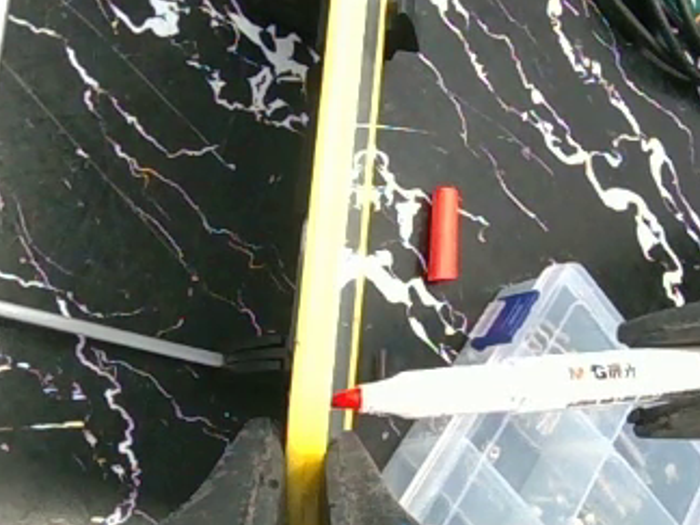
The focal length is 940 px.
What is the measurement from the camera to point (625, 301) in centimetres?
47.7

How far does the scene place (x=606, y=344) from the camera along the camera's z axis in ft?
1.302

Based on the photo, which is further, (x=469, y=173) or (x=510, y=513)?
(x=469, y=173)

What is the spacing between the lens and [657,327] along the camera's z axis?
0.176 metres

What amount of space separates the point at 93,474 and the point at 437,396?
0.184 metres

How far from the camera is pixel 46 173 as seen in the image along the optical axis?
31.5cm

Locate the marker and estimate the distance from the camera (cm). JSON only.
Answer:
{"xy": [519, 381], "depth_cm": 16.0}

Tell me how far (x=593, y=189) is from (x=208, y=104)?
21.6 cm

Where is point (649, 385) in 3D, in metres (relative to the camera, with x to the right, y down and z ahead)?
(0.054, 0.023, 0.170)

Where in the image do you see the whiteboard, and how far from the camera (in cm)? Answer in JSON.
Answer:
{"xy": [335, 236], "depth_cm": 14.0}

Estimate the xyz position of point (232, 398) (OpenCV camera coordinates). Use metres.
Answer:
(-0.043, 0.050, 0.338)

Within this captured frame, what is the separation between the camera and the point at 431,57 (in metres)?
0.433

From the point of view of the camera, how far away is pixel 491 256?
0.428 m

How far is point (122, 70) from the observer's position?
13.38 inches

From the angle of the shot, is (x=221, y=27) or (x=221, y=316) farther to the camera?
(x=221, y=27)

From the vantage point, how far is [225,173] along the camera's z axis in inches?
14.04

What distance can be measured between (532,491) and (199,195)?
17.3 centimetres

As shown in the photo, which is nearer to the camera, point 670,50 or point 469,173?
point 469,173

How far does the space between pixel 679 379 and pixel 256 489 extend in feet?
0.315
